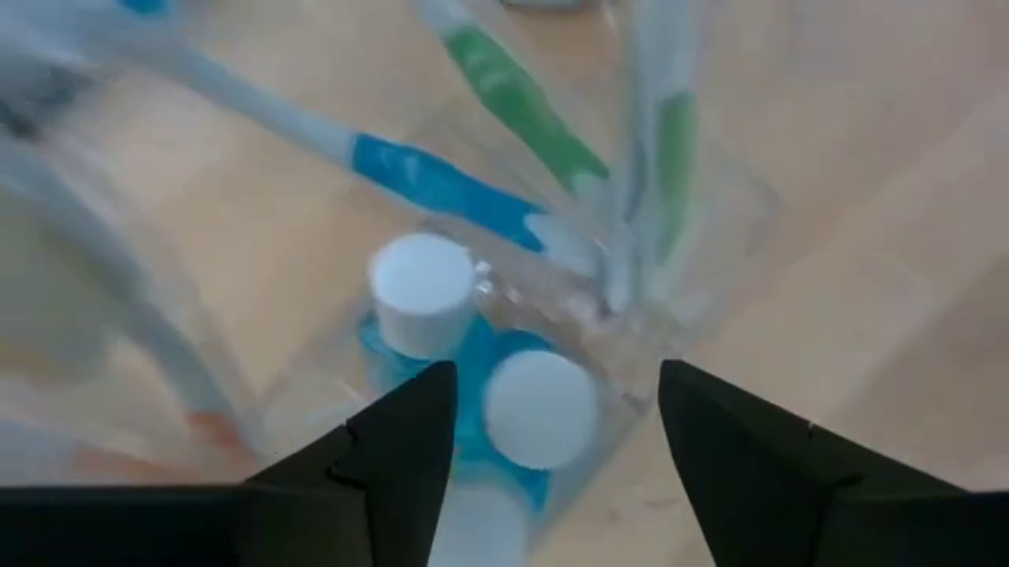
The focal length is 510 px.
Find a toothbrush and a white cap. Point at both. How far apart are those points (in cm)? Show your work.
Toothbrush: pixel (510, 93), depth ≈ 20.3 cm
White cap: pixel (421, 274), depth ≈ 10.8 cm
Difference across the image ≈ 7.7 cm
Depth difference = 20.3 - 10.8 = 9.5 cm
Straight-line distance = sqrt(difference across the image^2 + depth difference^2) = sqrt(7.7^2 + 9.5^2) = 12.2 cm
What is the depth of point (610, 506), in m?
0.18
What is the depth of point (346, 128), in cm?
20.7
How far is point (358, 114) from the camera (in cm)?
20.7
